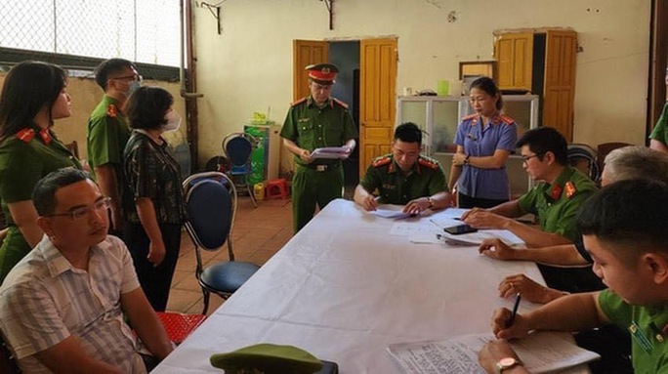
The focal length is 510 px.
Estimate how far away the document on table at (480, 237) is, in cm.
224.0
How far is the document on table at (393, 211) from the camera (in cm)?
272.9
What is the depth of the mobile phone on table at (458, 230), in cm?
232.4
